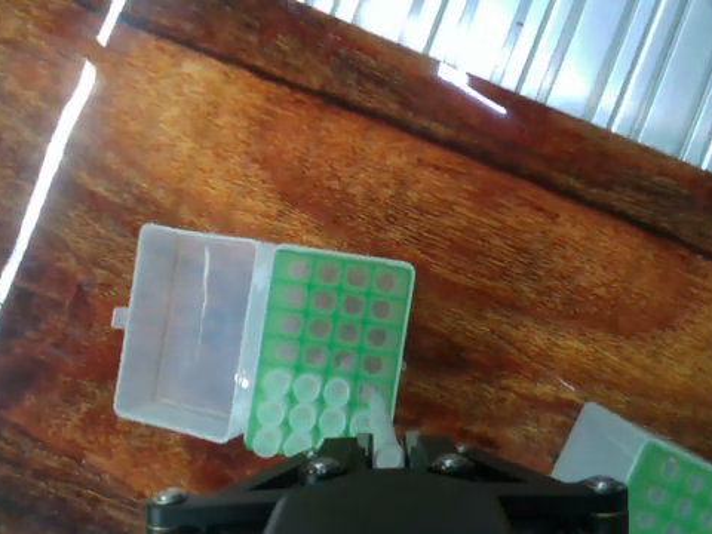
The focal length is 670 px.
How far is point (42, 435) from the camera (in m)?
0.527
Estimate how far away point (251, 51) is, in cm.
52.8
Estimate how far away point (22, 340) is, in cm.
52.5
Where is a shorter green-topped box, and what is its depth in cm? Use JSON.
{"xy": [264, 324], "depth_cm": 39.6}
